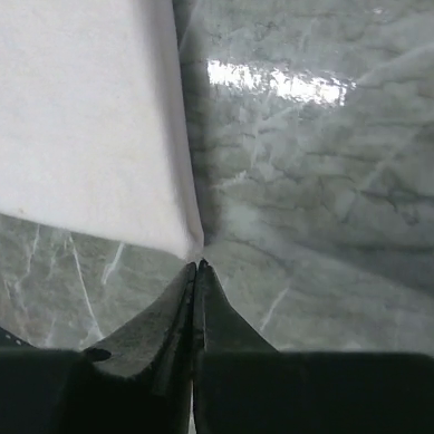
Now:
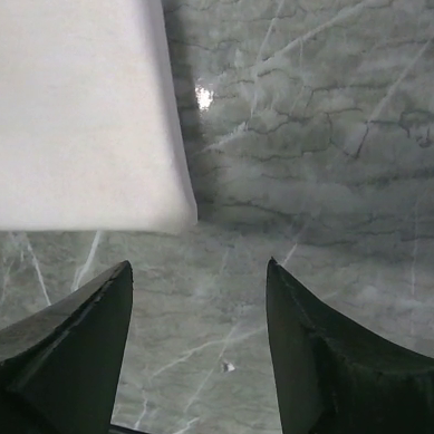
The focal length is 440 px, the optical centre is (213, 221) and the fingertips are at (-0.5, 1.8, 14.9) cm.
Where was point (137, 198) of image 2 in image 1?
[148, 222]
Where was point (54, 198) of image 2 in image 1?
[81, 209]
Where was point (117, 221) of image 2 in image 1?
[132, 238]
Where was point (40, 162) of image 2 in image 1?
[73, 178]
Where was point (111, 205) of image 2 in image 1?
[127, 224]
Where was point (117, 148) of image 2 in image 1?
[134, 177]
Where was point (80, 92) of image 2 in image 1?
[107, 124]
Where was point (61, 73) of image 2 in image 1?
[92, 108]
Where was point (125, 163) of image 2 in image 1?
[139, 191]
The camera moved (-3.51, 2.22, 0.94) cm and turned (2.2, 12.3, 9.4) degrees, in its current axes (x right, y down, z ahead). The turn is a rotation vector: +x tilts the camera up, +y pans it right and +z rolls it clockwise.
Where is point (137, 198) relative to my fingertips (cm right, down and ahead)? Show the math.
Match in image 1: (148, 222)
Lens distortion: small
With the camera's turn undone = (148, 222) rotated by (-2.2, -12.3, -9.4) degrees = (50, 259)
Disparity in x = 50 - 137 = -87 px
Pixels from centre = 50 - 213 = -163 px
Depth = (focal length * move right - pixels from centre * move ahead) / disparity = (440 * (-3.51) - (-163) * 0.94) / (-87) = (-1544.4 - (-153.22)) / (-87) = -1391.18 / (-87) = 16.0 cm
Right of the camera = (x - centre x) * depth / focal length = (137 - 213) * 16.0 / 440 = -2.8 cm
Down from the camera = (y - centre y) * depth / focal length = (198 - 221) * 16.0 / 440 = -0.8 cm
From the fingertips = (right, down, depth) - fingertips = (-2.8, -0.8, 16.0) - (-0.5, 1.8, 14.9) = (-2.3, -2.6, 1.1) cm
If I closed now, would that point be between the fingertips? no
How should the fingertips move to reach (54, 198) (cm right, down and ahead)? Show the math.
Match in image 1: (81, 209)
Lens distortion: small
With the camera's turn undone = (81, 209) rotated by (-2.2, -12.3, -9.4) degrees = (-29, 258)
Disparity in x = -29 - 54 = -83 px
Pixels from centre = -29 - 213 = -242 px
Depth = (focal length * move right - pixels from centre * move ahead) / disparity = (440 * (-3.51) - (-242) * 0.94) / (-83) = (-1544.4 - (-227.48)) / (-83) = -1316.92 / (-83) = 15.9 cm
Right of the camera = (x - centre x) * depth / focal length = (54 - 213) * 15.9 / 440 = -5.7 cm
Down from the camera = (y - centre y) * depth / focal length = (198 - 221) * 15.9 / 440 = -0.8 cm
From the fingertips = (right, down, depth) - fingertips = (-5.7, -0.8, 15.9) - (-0.5, 1.8, 14.9) = (-5.2, -2.6, 1.0) cm
If I closed now, would that point be between the fingertips? no
